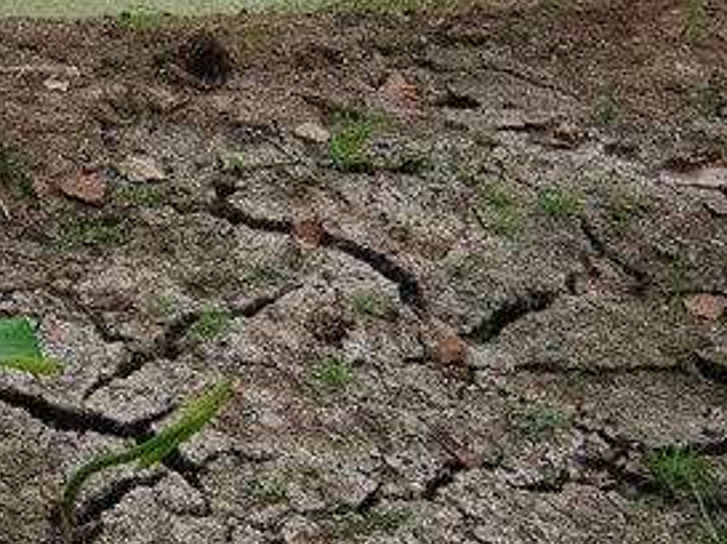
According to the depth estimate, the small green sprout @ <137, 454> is 37.7 inches from the camera.
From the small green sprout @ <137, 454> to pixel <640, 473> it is 17.3 inches.
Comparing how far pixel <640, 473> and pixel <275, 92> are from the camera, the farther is pixel <275, 92>.
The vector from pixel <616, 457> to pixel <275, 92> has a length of 26.4 inches.
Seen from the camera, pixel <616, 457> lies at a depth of 45.5 inches.
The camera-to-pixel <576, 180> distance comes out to 59.7 inches.
